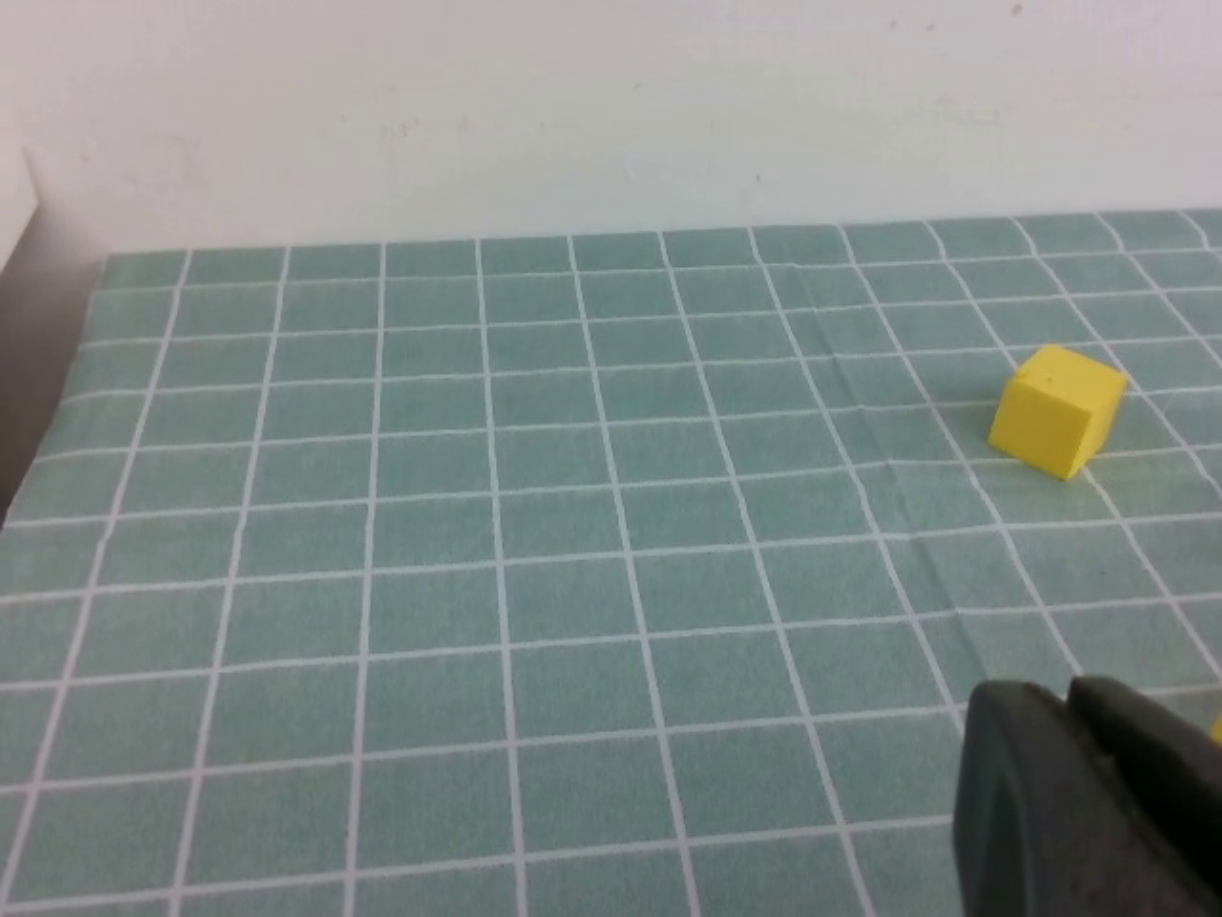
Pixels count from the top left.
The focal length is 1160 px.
Prompt: Any idea how wide the yellow block at 1062,396 is? Use centimeters. Tell me briefly.
Response: Approximately 4.6 centimetres.

